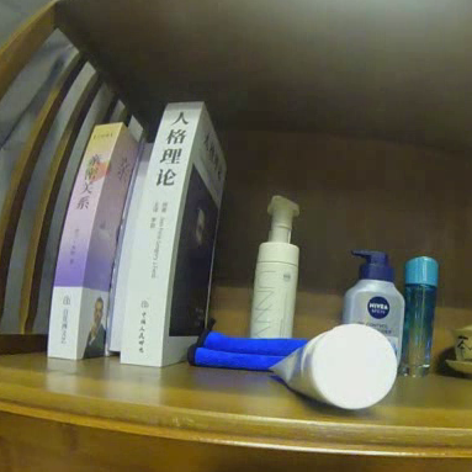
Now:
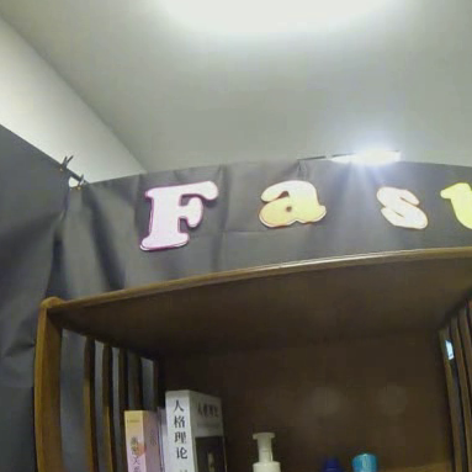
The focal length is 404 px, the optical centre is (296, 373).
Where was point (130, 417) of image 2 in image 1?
[100, 134]
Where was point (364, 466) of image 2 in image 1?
[422, 274]
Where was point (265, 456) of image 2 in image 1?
[281, 235]
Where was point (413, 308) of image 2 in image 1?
out of view
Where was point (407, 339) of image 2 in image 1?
out of view
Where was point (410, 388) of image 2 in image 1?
out of view
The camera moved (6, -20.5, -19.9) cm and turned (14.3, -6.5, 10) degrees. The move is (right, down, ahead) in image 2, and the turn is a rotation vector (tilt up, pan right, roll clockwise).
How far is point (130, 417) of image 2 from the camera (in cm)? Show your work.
In image 1: (100, 134)
Lens distortion: too large to triangulate
Depth ≈ 52.6 cm
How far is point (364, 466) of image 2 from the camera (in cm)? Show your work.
In image 1: (422, 274)
Lens distortion: too large to triangulate
Depth ≈ 59.1 cm
